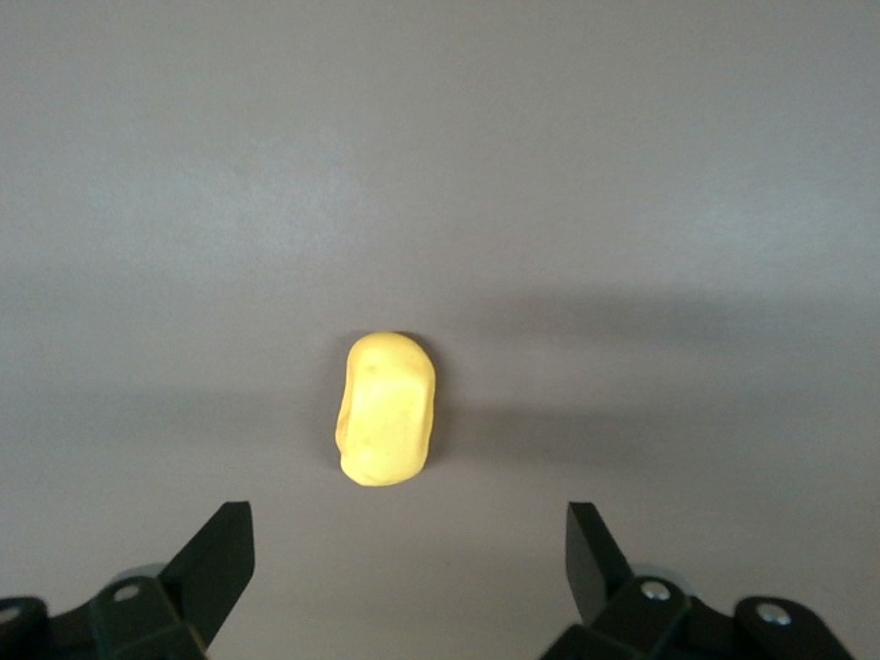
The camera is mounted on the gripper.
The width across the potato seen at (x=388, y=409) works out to 5.1 centimetres.
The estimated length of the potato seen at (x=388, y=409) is 8.4 centimetres.
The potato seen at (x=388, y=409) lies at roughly 28.4 centimetres from the camera.
